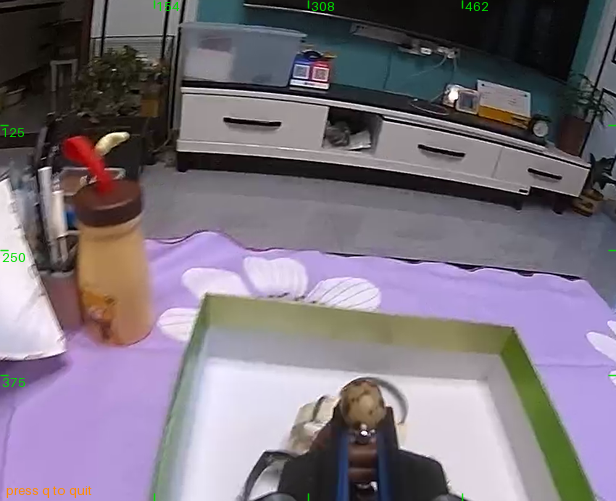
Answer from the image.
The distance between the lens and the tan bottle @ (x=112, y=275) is 0.35 metres.
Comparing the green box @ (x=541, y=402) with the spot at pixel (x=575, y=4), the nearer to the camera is the green box @ (x=541, y=402).
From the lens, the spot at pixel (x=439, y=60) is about 1.99 metres away.
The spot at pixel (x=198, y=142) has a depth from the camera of 1.78 metres.
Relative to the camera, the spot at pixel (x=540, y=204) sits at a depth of 2.29 metres.
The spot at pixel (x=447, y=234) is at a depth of 1.74 metres.
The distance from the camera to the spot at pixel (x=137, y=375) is 0.36 metres.
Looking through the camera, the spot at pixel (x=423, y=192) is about 2.07 metres away.
